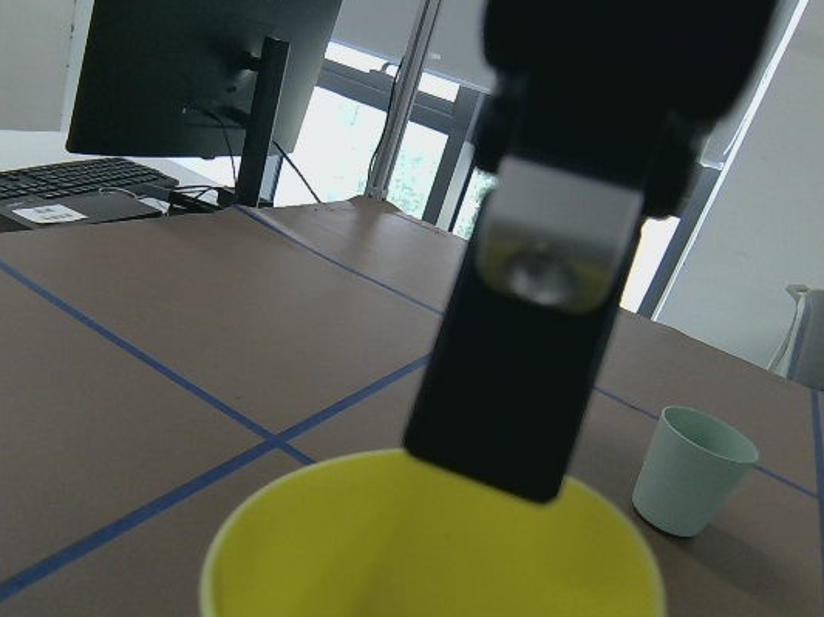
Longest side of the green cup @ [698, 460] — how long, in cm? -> 10.3
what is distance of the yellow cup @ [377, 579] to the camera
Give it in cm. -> 13.7
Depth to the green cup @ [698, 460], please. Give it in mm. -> 537
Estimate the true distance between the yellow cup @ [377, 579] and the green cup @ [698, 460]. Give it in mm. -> 471
